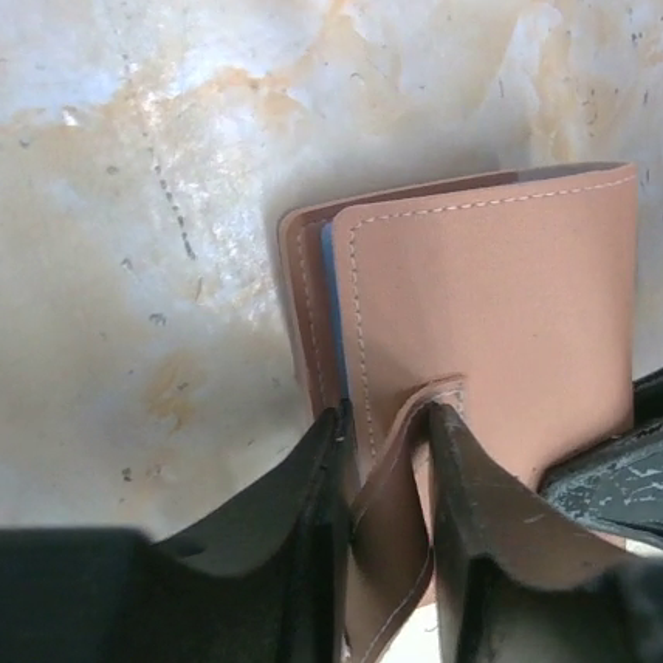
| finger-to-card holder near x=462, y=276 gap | 0.04 meters |
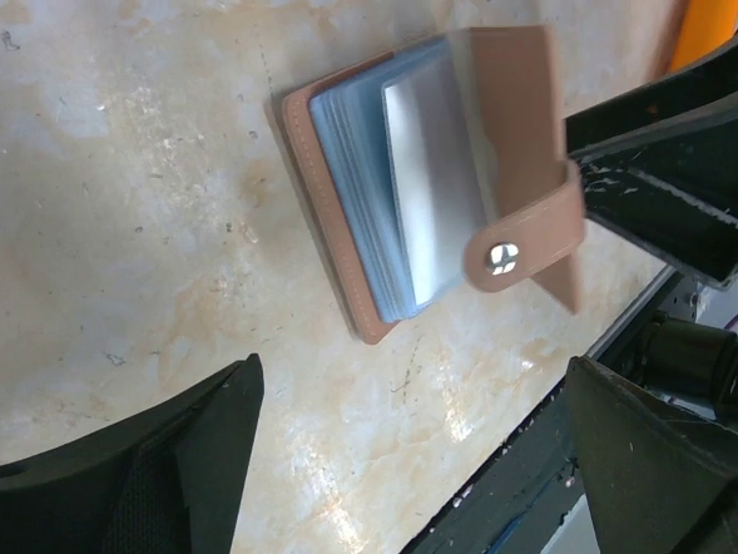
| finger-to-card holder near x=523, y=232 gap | 0.05 meters |
